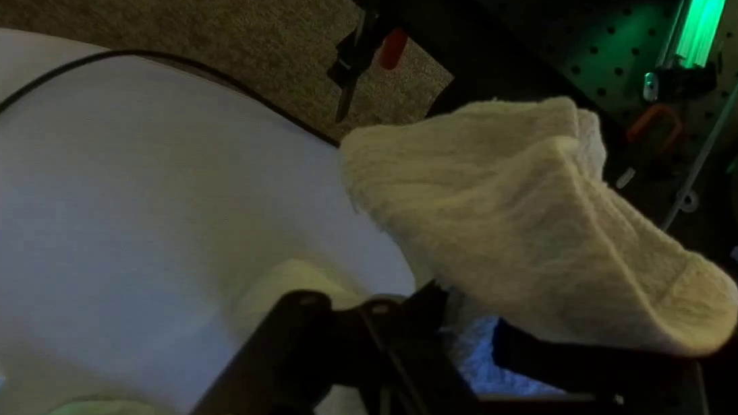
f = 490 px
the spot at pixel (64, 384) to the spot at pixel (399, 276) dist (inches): 11.0
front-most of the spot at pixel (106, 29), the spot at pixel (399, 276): spot at pixel (399, 276)
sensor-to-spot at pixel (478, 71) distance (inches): 16.0
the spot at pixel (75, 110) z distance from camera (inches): 17.5
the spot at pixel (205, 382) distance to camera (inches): 15.6
